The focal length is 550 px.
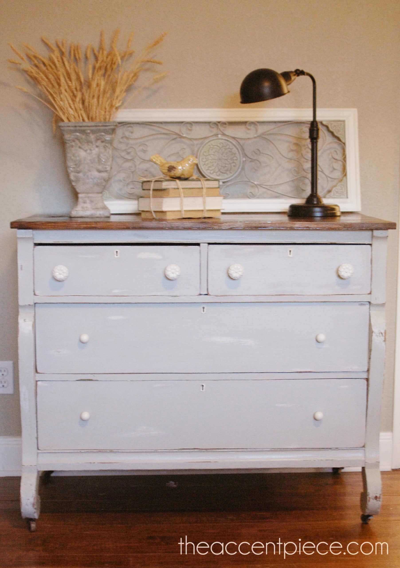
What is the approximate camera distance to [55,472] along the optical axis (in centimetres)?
213

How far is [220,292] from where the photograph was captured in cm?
163

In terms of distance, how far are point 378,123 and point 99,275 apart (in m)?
1.19

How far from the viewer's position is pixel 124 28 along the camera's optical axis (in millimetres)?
1961

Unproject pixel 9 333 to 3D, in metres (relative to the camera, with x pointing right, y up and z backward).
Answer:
(-0.73, -0.19, -2.09)

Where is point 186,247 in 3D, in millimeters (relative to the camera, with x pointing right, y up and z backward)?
(-40, 107, -1609)

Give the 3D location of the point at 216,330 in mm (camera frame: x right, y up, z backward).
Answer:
(48, -139, -1646)

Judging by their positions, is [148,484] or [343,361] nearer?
[343,361]

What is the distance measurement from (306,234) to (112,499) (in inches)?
44.6

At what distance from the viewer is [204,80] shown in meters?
2.00

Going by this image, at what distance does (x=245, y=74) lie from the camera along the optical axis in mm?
1993

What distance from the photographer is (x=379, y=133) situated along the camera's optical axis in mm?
2045

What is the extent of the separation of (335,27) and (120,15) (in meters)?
0.77

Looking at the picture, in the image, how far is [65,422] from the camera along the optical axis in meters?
1.67

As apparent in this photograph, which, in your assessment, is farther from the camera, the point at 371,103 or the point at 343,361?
the point at 371,103

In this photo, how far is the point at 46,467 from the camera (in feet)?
5.50

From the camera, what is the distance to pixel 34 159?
2.02m

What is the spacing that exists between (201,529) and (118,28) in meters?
1.72

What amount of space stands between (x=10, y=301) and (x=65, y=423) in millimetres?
625

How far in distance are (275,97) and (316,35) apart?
1.57 feet

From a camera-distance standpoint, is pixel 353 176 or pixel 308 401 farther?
pixel 353 176
